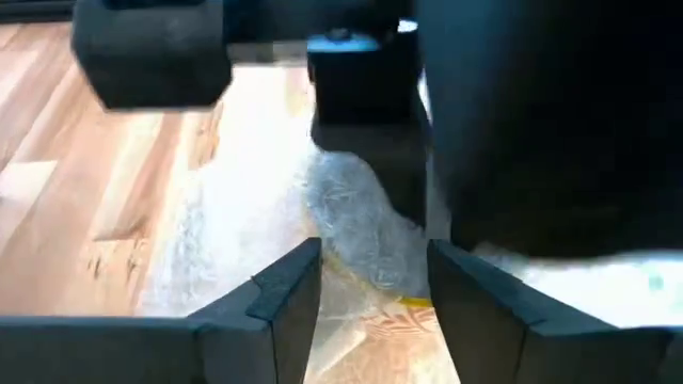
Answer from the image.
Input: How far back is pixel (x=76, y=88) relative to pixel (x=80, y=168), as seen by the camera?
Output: 42 mm
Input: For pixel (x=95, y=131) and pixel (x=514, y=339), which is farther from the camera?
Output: Pixel (x=95, y=131)
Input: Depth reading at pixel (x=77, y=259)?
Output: 203 mm
